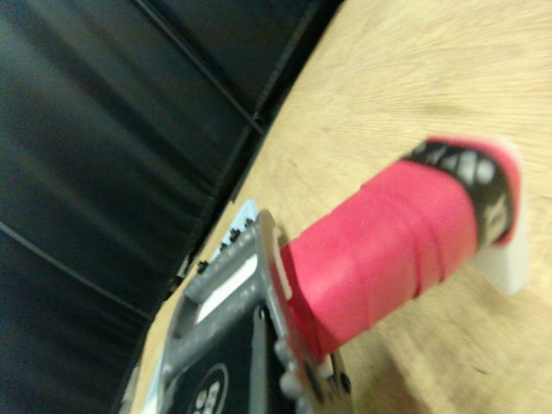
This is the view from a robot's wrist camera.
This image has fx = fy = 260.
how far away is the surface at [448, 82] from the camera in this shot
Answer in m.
0.156 m
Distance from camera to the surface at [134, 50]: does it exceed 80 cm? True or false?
false
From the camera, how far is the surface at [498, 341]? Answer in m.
0.083 m
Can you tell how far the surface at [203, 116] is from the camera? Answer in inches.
20.6 in
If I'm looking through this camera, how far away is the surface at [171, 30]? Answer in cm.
47.2 cm
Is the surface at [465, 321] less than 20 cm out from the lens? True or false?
true
